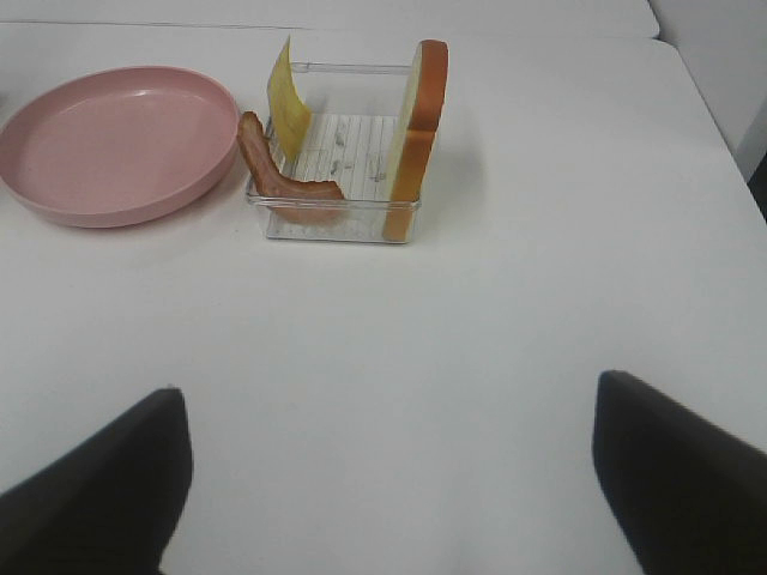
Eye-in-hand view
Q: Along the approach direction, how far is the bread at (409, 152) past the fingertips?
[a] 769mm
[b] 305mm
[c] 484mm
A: [b]
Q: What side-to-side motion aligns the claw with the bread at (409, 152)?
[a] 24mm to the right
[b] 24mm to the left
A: [a]
